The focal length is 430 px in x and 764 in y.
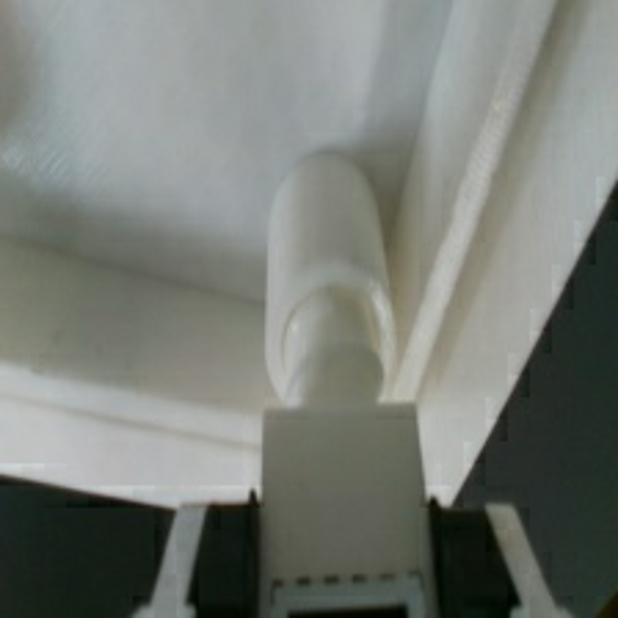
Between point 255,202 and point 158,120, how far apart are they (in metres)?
0.027

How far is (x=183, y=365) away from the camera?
4.73 inches

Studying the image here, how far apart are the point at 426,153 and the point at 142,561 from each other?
0.164m

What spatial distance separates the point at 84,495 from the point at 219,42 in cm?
12.8

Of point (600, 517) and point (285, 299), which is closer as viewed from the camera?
point (285, 299)

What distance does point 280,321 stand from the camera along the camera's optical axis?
0.098m

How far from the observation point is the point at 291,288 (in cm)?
9.8

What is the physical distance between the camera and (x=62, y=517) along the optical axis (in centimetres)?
18.2

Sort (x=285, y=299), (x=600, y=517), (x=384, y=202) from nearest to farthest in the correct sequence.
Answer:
(x=285, y=299) → (x=384, y=202) → (x=600, y=517)

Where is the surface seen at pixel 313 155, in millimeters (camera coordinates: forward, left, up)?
(116, 0, 22)

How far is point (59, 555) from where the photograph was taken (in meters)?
0.193

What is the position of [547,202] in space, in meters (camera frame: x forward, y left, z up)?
(0.094, -0.050, 0.012)

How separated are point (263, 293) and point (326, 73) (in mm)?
45

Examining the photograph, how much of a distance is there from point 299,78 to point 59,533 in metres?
0.157

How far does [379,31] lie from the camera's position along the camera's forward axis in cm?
10.4

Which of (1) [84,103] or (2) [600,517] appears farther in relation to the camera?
(2) [600,517]

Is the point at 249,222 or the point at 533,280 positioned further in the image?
the point at 249,222

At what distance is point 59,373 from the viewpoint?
111mm

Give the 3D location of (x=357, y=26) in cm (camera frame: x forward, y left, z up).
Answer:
(10.3, -1.0, 3.7)

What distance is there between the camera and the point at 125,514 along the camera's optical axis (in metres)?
0.183

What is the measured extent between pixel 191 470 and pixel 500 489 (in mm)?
134

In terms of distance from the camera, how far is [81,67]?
0.344 ft

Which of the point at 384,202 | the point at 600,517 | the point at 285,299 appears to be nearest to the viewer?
the point at 285,299
